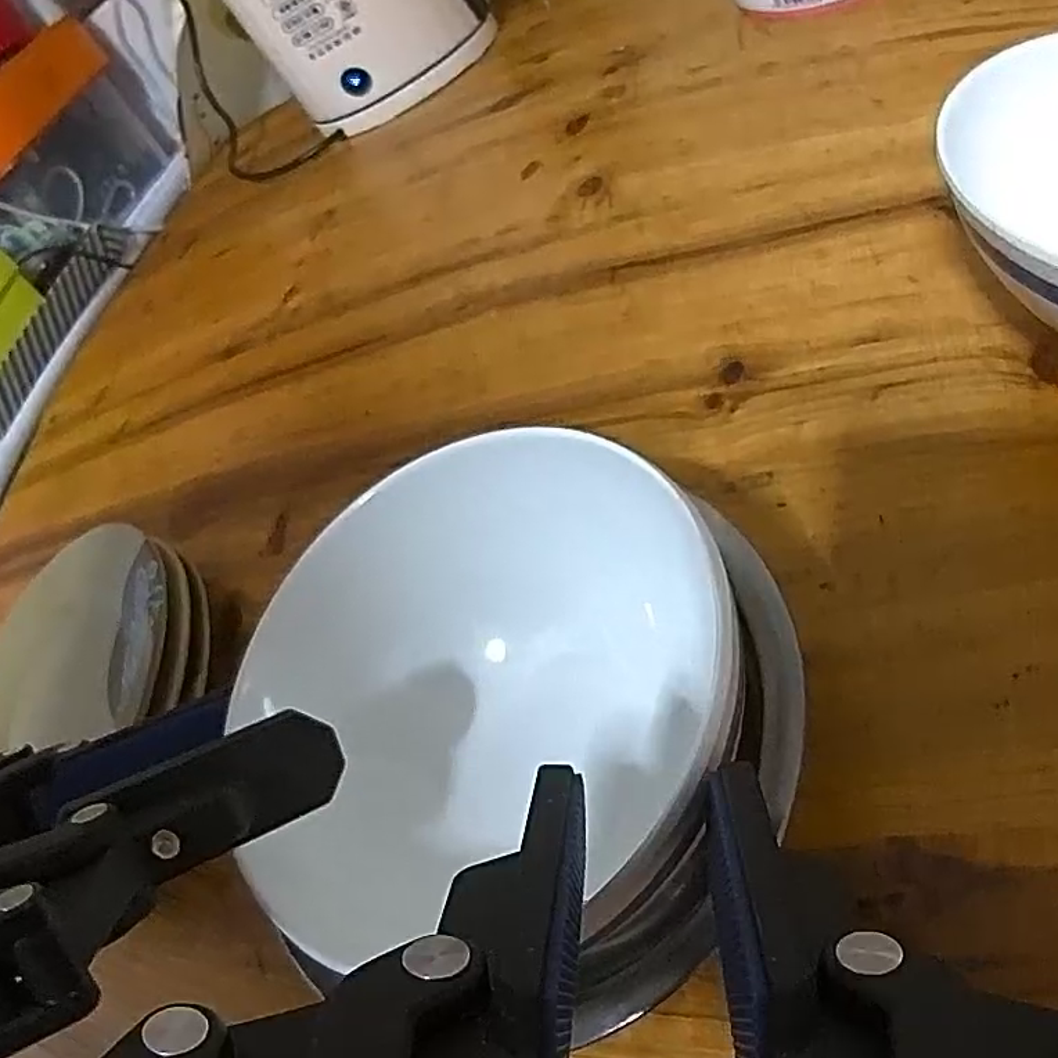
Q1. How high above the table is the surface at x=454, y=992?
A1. 10.5 cm.

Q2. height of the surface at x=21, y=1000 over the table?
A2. 11.6 cm.

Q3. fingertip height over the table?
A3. 5.6 cm.

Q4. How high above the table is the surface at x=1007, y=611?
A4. 0.0 cm.

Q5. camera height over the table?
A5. 17.5 cm.

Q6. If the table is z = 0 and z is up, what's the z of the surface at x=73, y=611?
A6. 2.5 cm.

